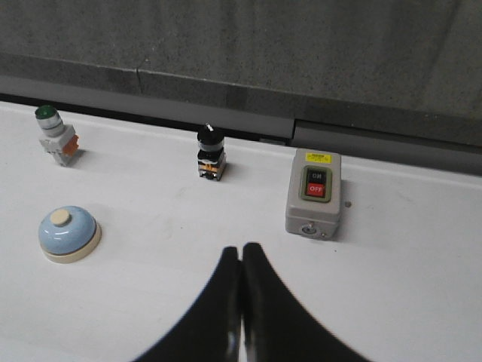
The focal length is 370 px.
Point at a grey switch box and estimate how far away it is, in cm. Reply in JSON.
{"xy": [313, 204], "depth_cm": 40.7}
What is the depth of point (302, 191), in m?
0.42
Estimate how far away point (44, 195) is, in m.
0.47
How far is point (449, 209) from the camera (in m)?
0.47
